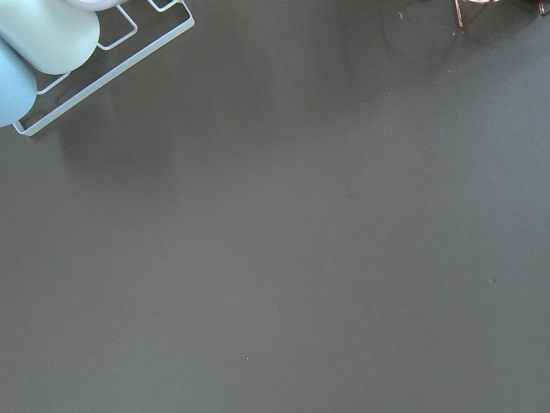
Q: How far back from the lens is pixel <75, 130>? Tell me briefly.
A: About 44.3 centimeters.
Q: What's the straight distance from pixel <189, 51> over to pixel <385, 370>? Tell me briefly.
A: Around 40.5 centimeters, point to point.
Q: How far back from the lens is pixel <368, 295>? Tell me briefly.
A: Roughly 42.7 centimeters from the viewpoint.
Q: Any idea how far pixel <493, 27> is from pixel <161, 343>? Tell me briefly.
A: 49.7 centimeters or so.
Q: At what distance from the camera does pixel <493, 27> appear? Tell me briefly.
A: Estimated at 43.0 centimeters.
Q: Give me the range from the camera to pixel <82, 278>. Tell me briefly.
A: Around 44.0 centimeters.
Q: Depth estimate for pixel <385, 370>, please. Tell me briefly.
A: It's 42.5 centimeters away.
